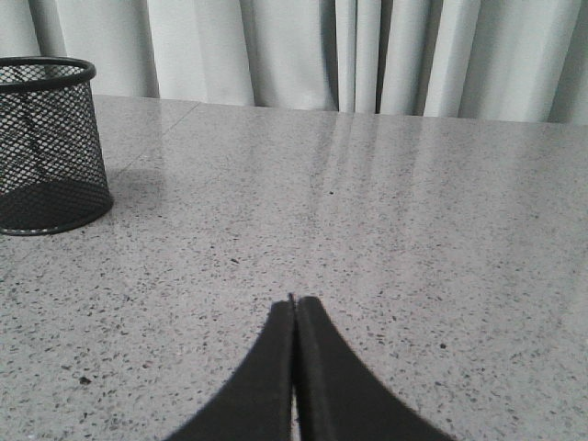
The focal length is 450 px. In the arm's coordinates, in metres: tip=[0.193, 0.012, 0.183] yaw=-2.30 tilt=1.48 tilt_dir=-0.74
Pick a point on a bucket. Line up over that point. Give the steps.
Bucket: at (47, 146)
Going straight down, the gripper lands: below the image
Error right in the image ≈ -0.146 m
Error up in the image ≈ 0.171 m
Image right, in the arm's axes = (cos(yaw), sin(yaw)) = (cos(-2.30), sin(-2.30)) = (-0.666, -0.746)
Image up, in the arm's axes = (-sin(yaw), cos(yaw)) = (0.746, -0.666)
Move = error right × image right + error up × image up = -0.146 × (-0.666, -0.746) + 0.171 × (0.746, -0.666) = (0.225, -0.005) m
Goal = tip + move = (0.193, 0.012) + (0.225, -0.005) = (0.418, 0.007) m
Distance to move = √(0.225² + (-0.005)²) = 0.225 m
Lined up before moving (within 0.02 m)? 0.225 ≥ 0.02, so no
